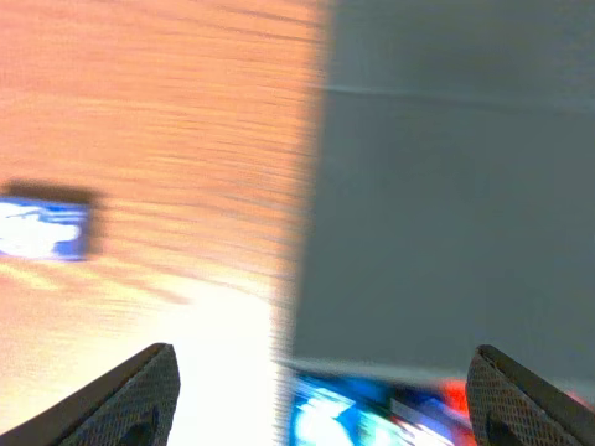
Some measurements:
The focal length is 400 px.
<question>Going by depth from the camera, is pixel (324, 348) the nearer one relative to pixel (523, 40)?</question>
<answer>yes</answer>
<question>Quick one: depth of pixel (456, 51), in mm?</question>
<answer>266 mm from the camera.</answer>
<question>camera to pixel (279, 129) longer than camera to pixel (593, 376)?</question>
<answer>yes</answer>
<question>Quick check: how far is pixel (523, 40) from pixel (593, 376), in mm?</question>
<answer>I get 212 mm.</answer>
